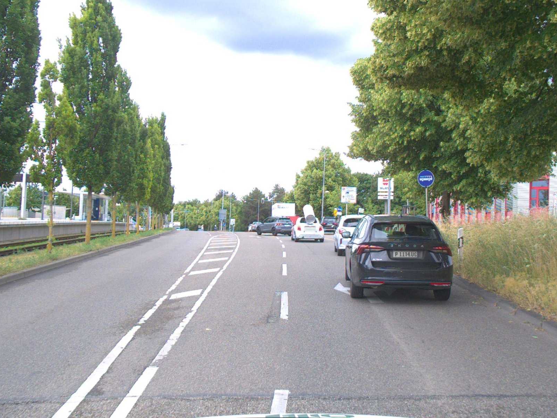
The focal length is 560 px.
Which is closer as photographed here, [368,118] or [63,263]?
[63,263]

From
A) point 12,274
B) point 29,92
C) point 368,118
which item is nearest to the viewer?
point 12,274

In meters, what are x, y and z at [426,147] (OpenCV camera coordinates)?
(5.67, -2.25, 21.51)

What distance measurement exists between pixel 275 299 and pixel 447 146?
12635 millimetres

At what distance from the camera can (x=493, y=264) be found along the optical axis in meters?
11.6

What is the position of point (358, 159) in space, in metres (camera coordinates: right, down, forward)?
(3.71, -2.19, 26.02)

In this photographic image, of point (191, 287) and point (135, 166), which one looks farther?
point (135, 166)

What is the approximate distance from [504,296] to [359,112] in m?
15.7

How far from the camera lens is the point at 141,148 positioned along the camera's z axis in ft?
118

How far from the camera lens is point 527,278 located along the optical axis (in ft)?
31.0

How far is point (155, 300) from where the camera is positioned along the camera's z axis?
980 centimetres

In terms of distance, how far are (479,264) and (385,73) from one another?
14.8 ft

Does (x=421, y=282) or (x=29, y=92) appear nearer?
(x=421, y=282)

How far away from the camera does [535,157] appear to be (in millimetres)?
10852

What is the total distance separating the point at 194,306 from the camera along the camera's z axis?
9.11 m

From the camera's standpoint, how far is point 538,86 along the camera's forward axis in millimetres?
11128

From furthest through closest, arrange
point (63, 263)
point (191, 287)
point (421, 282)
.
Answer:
point (63, 263) → point (191, 287) → point (421, 282)

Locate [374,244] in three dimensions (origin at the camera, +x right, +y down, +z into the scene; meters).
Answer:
(1.55, 0.54, 9.05)

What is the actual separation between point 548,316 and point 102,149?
20.7m

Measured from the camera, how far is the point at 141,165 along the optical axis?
116 ft

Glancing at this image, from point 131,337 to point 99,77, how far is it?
19569mm

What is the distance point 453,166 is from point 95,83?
1527 cm

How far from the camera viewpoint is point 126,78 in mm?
30543
